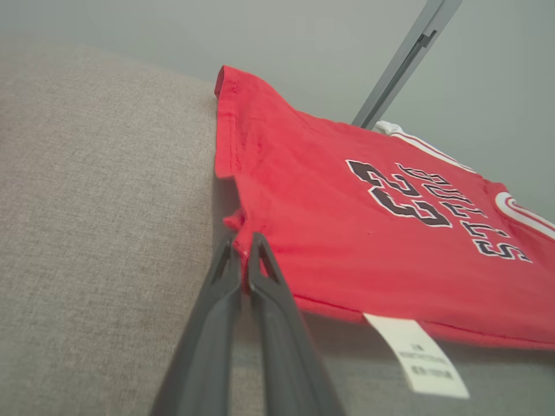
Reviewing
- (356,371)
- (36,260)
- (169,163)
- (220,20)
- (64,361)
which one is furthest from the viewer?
(220,20)

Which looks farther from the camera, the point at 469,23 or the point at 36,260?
the point at 469,23

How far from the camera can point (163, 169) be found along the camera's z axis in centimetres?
20.2

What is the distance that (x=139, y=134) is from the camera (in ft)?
0.73

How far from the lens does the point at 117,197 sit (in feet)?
0.56

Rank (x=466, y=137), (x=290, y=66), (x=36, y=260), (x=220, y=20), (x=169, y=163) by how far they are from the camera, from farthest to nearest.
(x=466, y=137) > (x=290, y=66) > (x=220, y=20) > (x=169, y=163) > (x=36, y=260)

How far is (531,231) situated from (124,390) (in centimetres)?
40.2

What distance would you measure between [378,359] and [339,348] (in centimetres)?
2.6

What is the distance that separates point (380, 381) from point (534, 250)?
26.1cm

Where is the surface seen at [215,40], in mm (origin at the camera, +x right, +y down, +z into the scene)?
(-131, -352, 596)

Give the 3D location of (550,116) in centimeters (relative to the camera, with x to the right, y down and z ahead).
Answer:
(70.7, -23.8, 78.3)

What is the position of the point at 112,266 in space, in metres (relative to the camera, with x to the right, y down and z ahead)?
(-0.086, 0.031, 0.140)

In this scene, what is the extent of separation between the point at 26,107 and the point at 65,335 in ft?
0.62

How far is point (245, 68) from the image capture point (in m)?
0.64

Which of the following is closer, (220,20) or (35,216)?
(35,216)

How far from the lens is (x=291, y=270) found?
0.14 meters

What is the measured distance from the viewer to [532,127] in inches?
31.68

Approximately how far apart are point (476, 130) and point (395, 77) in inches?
11.44

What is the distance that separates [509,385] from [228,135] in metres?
0.27

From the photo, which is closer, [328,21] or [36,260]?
[36,260]

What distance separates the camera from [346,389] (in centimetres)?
14.6

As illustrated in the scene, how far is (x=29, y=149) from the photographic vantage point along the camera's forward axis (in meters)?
0.17

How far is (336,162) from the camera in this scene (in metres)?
0.27
